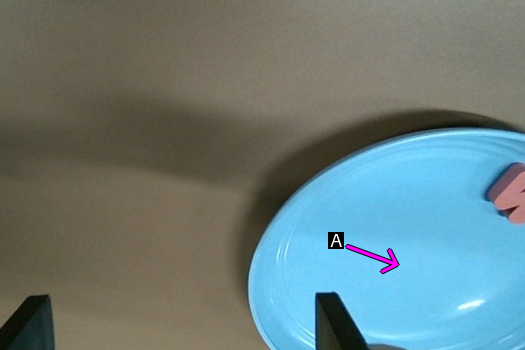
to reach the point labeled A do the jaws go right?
Yes.
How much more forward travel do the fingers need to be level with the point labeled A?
Roughly 9.1 cm.
